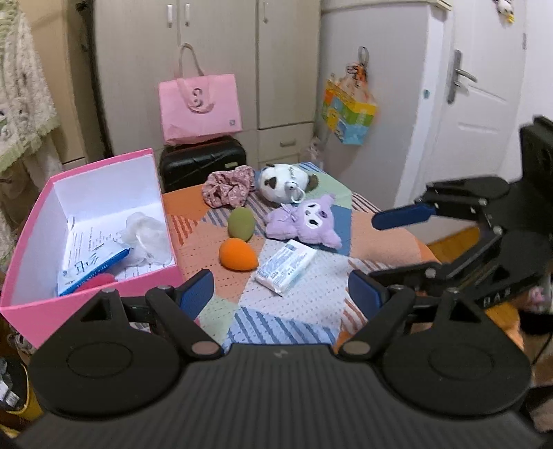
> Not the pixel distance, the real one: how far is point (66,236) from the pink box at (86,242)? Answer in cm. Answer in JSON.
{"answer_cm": 5.3}
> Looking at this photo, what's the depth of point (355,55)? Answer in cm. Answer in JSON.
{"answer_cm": 94.4}
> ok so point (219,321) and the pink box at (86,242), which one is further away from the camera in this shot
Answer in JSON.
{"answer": "pink box at (86,242)"}
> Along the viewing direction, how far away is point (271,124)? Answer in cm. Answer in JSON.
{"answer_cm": 125.5}
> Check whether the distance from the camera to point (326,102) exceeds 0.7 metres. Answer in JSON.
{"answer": true}
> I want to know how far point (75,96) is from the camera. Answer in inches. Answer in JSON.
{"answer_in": 31.2}
